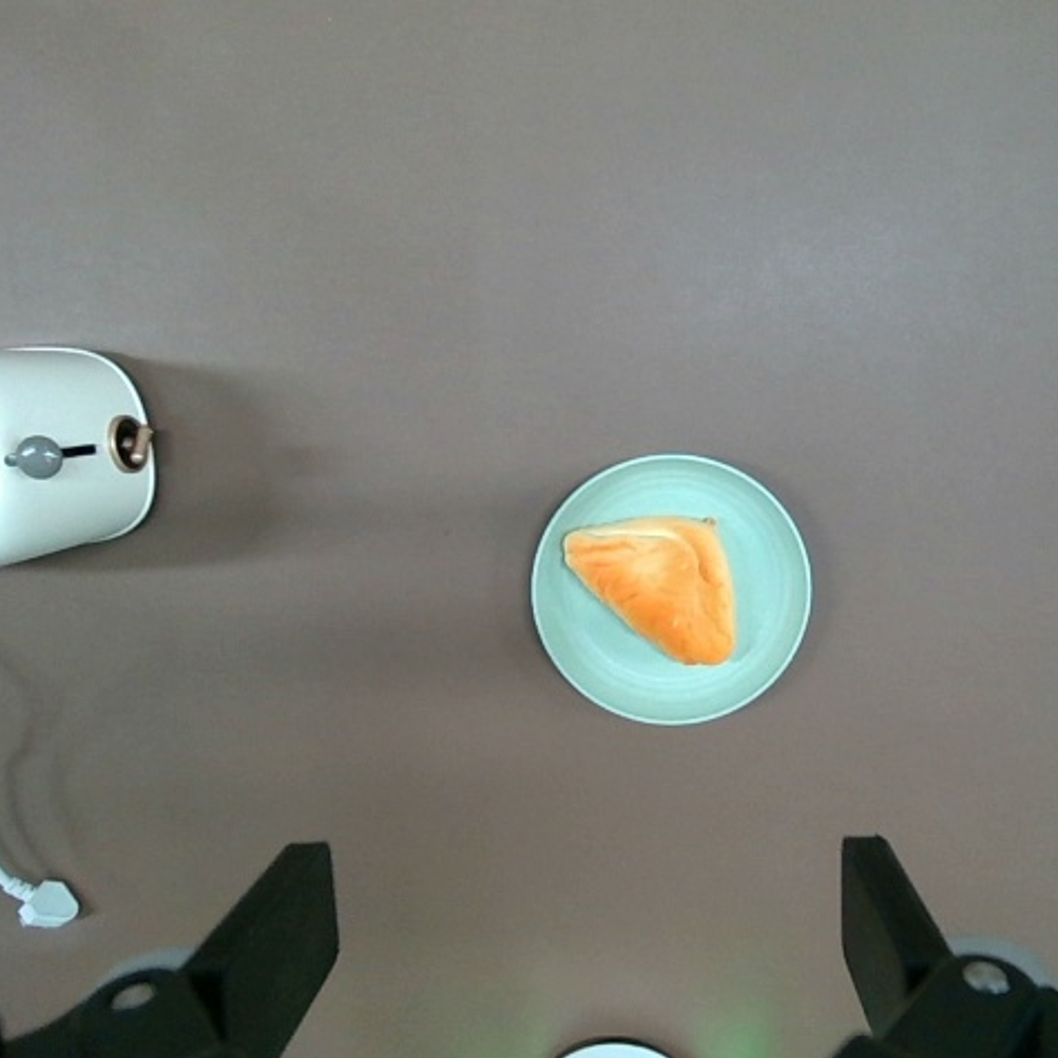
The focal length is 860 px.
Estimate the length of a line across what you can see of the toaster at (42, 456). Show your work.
Physical span ≈ 13.7 cm
Opposite edges: (42, 349), (42, 556)
Span in the image = 556 - 349 = 207 px
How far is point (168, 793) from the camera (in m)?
0.68
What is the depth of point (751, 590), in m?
0.63
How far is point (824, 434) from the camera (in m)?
0.61
